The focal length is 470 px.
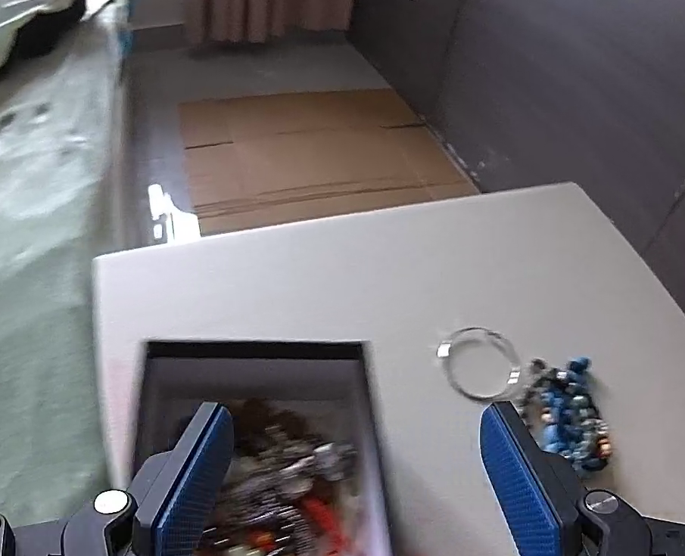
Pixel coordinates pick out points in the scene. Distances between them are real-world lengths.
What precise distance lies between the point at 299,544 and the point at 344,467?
42 mm

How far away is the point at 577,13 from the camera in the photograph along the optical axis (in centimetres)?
70.4

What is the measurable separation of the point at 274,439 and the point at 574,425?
0.570ft

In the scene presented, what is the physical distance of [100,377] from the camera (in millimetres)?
239

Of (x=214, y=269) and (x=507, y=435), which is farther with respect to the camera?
(x=214, y=269)

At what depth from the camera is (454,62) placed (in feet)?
3.631

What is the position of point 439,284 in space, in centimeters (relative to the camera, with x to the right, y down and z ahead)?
(6.7, 0.5, 32.0)

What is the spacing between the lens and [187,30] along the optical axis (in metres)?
1.379

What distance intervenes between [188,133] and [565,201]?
102.7cm

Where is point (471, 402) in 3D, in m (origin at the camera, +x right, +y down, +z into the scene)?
(0.077, 0.074, 0.264)

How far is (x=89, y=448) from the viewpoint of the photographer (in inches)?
8.52

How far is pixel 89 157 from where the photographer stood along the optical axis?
1.295 feet

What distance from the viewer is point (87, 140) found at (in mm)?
407

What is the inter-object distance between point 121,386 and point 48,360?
58mm

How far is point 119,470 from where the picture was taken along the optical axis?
0.206 metres

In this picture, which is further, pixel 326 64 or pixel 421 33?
pixel 326 64

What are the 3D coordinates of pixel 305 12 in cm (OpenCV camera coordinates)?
(-13.9, -96.3, 149.3)

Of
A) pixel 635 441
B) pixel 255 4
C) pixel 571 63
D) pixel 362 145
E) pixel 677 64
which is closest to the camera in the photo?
pixel 635 441

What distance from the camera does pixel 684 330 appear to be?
316mm

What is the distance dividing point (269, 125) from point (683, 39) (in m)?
1.015

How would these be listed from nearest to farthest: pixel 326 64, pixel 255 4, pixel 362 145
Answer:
1. pixel 362 145
2. pixel 255 4
3. pixel 326 64

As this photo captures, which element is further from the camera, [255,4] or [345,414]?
[255,4]

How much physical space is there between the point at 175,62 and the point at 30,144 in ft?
4.070
